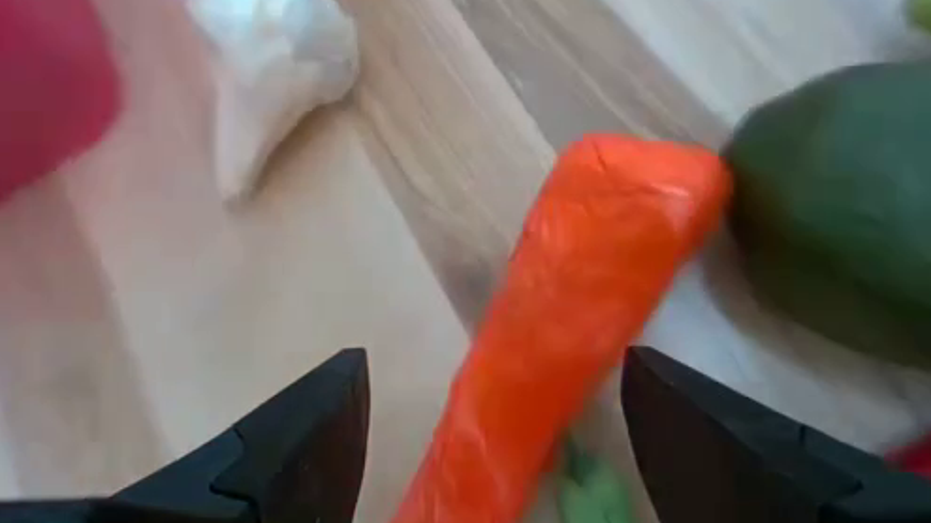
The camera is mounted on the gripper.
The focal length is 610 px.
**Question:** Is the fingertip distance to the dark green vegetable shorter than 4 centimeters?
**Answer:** no

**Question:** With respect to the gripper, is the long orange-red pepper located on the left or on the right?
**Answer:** right

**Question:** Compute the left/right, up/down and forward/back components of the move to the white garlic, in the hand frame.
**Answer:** left 5.3 centimeters, up 5.5 centimeters and forward 6.5 centimeters

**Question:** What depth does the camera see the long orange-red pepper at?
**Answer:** about 12.2 centimeters

